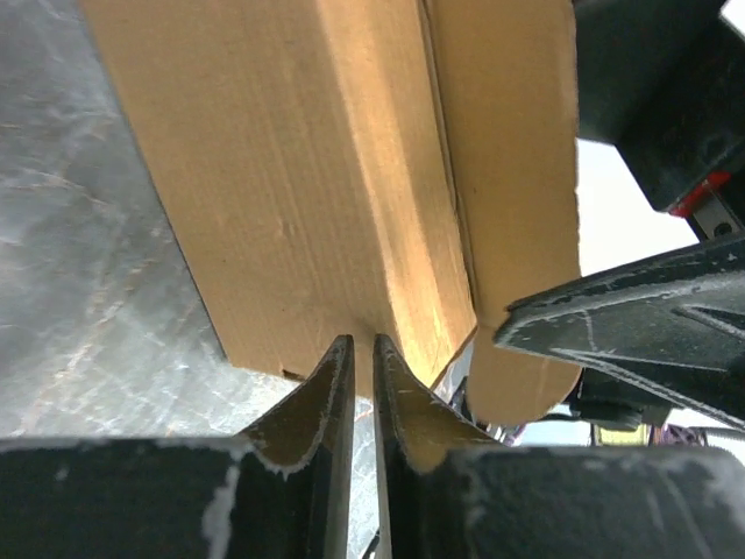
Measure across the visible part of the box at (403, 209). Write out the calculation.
True span ~ 13.5 cm
Opposite edges: (167, 209), (574, 209)
Apparent span = 574 - 167 = 407 px
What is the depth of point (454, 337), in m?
0.17
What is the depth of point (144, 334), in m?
0.18
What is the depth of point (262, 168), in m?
0.14
